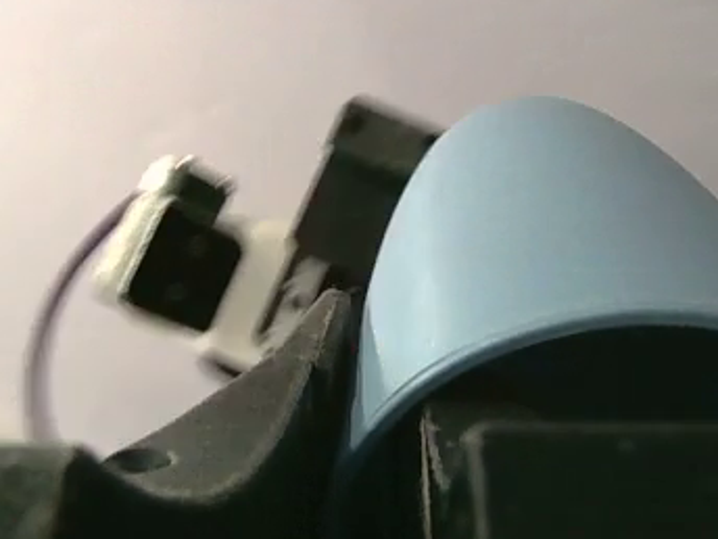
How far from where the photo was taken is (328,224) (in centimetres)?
30.9

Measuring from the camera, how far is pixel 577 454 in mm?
33

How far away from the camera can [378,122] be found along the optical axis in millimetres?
295

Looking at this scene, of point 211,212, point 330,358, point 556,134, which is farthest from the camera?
point 211,212

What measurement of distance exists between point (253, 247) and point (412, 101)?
1.367ft

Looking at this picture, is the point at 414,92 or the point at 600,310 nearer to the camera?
the point at 600,310

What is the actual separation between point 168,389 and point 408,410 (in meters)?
0.764

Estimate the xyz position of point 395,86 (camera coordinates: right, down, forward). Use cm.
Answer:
(3.2, -16.0, 71.0)

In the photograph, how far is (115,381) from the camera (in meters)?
0.837

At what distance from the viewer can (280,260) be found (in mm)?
323

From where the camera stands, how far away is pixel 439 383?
0.310 feet

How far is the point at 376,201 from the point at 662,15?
0.461m

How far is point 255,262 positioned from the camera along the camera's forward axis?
325mm

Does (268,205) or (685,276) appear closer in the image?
(685,276)

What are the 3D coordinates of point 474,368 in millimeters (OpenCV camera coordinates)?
(14, 12, 102)

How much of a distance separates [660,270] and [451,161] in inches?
2.42

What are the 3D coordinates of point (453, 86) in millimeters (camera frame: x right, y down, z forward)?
(83, -159, 703)

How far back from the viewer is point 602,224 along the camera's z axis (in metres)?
0.107

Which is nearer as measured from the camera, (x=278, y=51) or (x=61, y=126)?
(x=278, y=51)

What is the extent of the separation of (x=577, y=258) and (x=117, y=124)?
72.2 centimetres

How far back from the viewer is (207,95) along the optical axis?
74.2cm

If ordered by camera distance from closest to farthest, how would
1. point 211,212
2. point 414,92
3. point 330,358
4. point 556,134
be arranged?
point 330,358 < point 556,134 < point 211,212 < point 414,92

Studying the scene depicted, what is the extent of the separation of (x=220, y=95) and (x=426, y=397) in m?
0.682
